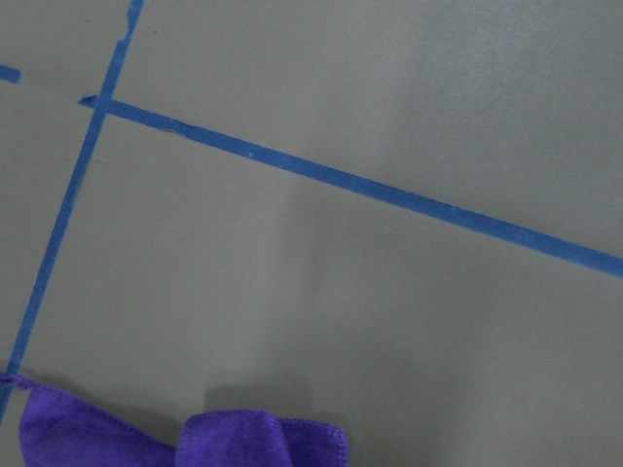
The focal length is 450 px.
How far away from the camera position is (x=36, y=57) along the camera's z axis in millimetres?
318

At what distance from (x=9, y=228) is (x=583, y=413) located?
14.89 inches

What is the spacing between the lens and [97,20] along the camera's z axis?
0.309 metres

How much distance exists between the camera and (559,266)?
0.802 feet

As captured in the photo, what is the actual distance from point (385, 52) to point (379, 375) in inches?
7.51

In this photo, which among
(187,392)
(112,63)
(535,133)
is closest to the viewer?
(535,133)

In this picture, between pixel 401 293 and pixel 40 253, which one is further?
pixel 40 253

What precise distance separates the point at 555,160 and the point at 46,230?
1.066 feet

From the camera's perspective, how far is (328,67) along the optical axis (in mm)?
275

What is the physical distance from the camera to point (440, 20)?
0.264m

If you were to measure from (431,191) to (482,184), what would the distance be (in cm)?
2.8

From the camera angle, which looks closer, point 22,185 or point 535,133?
point 535,133

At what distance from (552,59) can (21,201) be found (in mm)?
351

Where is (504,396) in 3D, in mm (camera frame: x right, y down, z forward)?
(105, 90, 247)

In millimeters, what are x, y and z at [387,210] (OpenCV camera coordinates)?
(44, -13, 264)

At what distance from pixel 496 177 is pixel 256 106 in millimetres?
150

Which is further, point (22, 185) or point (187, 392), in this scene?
point (22, 185)

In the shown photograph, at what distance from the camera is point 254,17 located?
28.7 centimetres

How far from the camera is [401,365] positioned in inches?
10.17

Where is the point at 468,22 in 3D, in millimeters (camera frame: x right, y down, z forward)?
(90, -121, 260)

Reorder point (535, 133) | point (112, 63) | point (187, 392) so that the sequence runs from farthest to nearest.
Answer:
1. point (112, 63)
2. point (187, 392)
3. point (535, 133)

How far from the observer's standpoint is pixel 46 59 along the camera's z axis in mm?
316

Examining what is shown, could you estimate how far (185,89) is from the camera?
0.963ft
